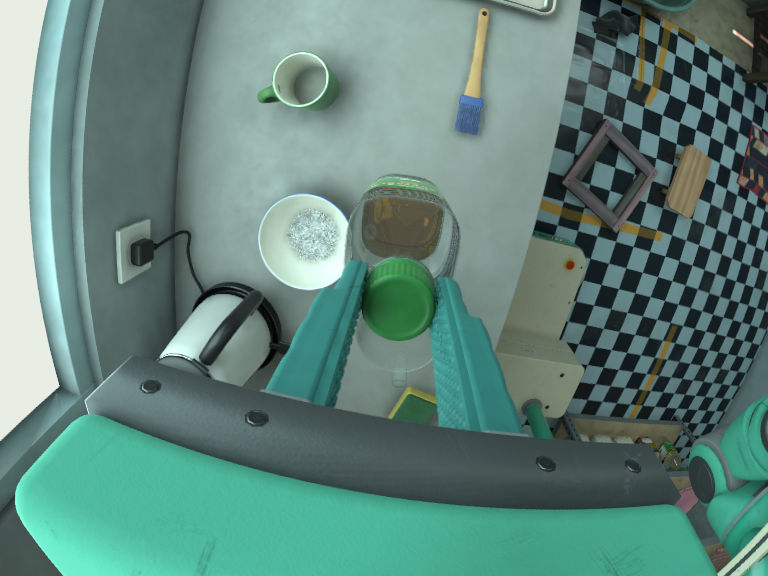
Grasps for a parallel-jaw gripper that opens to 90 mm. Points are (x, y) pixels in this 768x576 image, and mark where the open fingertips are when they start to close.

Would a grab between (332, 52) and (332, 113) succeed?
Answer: No

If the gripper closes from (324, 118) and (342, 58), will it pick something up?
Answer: No

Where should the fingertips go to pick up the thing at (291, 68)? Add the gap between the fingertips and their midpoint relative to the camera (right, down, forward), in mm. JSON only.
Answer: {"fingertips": [[276, 106], [299, 49]], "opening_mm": 88, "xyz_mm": [-136, -296, 487]}

